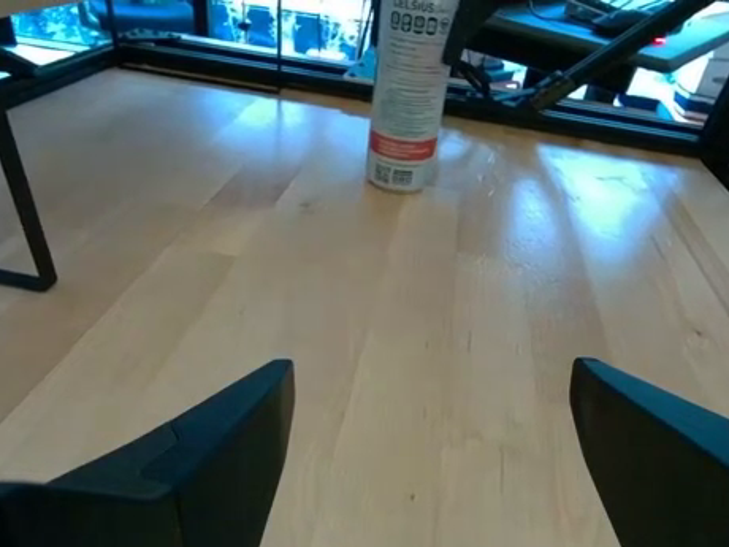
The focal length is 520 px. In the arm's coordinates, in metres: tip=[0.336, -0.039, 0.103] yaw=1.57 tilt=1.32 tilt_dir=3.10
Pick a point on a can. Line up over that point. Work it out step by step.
Can: pixel (411, 84)
Spot straight below the gripper: below the image
Error right in the image ≈ 0.017 m
Error up in the image ≈ 0.324 m
Image right, in the arm's axes = (cos(yaw), sin(yaw)) = (cos(1.57), sin(1.57)) = (0.001, 1.000)
Image up, in the arm's axes = (-sin(yaw), cos(yaw)) = (-1.000, 0.001)
Move = error right * image right + error up * image up = 0.017 * (0.001, 1.000) + 0.324 * (-1.000, 0.001) = (-0.324, 0.017) m
Target = tip + move = (0.336, -0.039) + (-0.324, 0.017) = (0.012, -0.022) m
Distance to move = sqrt((-0.324)^2 + 0.017^2) = 0.324 m
Lined up before moving (within 0.02 m)? 0.324 >= 0.02, so no
